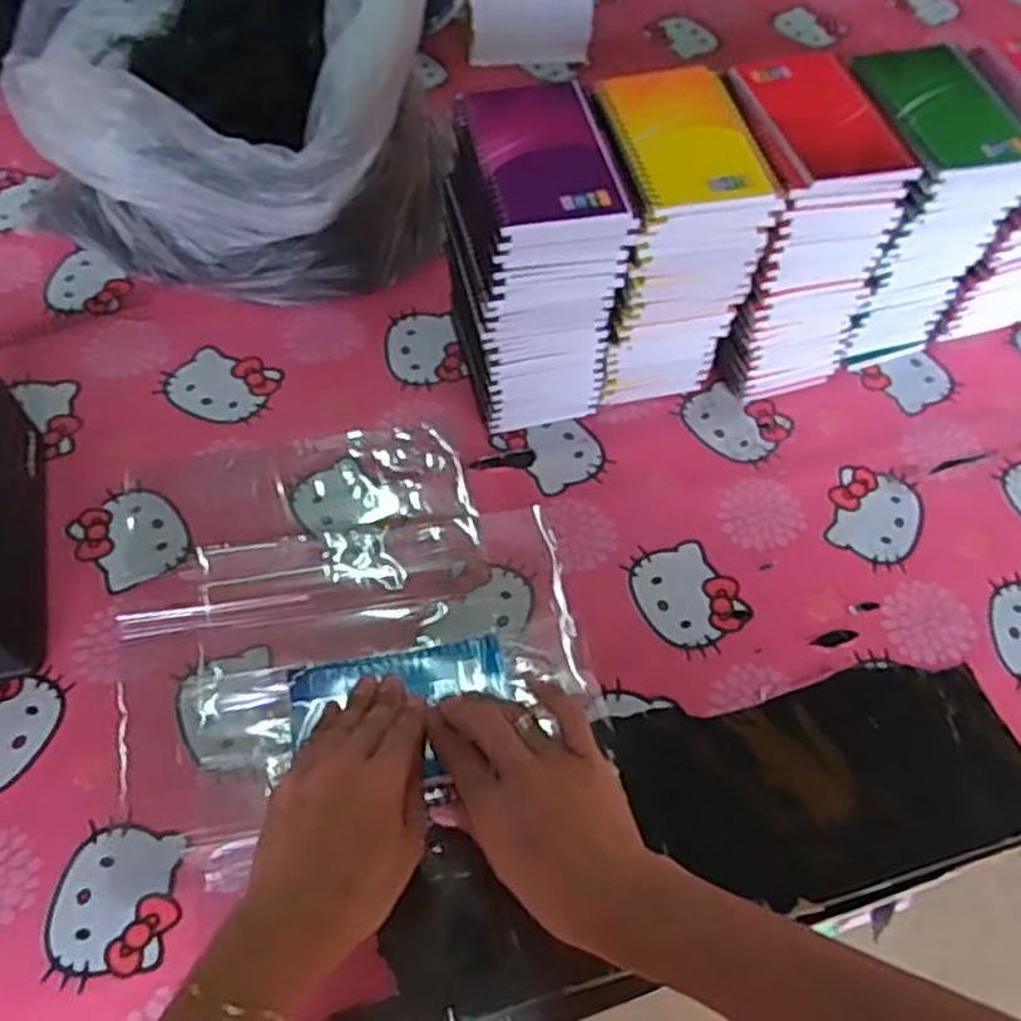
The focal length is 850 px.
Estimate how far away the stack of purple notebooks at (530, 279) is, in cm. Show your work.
Endpoints: (523, 85), (556, 422)
Real size ~ 24.5 cm
Size in pixels = sqrt((556 - 523)**2 + (422 - 85)**2) = 339 px
Depth = focal length * real size / size in pixels = 850 * 24.5 / 339 = 61.4 cm
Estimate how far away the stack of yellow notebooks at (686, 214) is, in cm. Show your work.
Endpoints: (684, 67), (693, 391)
Real size ~ 24.2 cm
Size in pixels = sqrt((693 - 684)**2 + (391 - 67)**2) = 324 px
Depth = focal length * real size / size in pixels = 850 * 24.2 / 324 = 63.5 cm
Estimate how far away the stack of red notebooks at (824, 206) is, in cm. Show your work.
Endpoints: (822, 53), (814, 385)
Real size ~ 25.5 cm
Size in pixels = sqrt((822 - 814)**2 + (385 - 53)**2) = 332 px
Depth = focal length * real size / size in pixels = 850 * 25.5 / 332 = 65.3 cm
